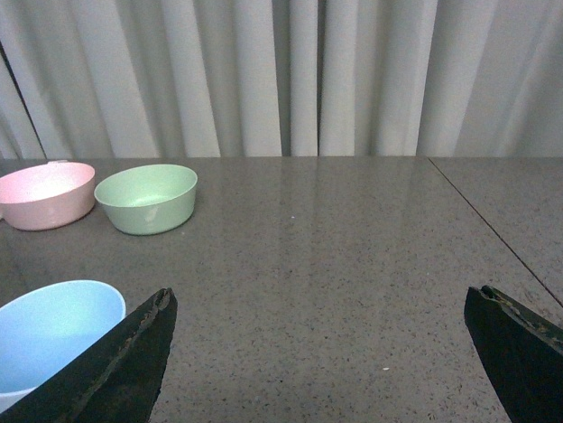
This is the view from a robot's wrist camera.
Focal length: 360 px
the spot at (x=135, y=277) depth estimate ... 35.2 cm
further back: the spot at (x=495, y=182) or the spot at (x=232, y=112) ... The spot at (x=232, y=112)
depth reading for the spot at (x=431, y=159) ... 61.5 cm
camera range to the spot at (x=392, y=137) ... 62.5 cm
the spot at (x=245, y=70) camera range ... 57.0 cm
the spot at (x=235, y=162) depth from viewpoint ... 61.6 cm
point-to-point distance the spot at (x=232, y=112)–the spot at (x=495, y=182) ... 43.7 cm
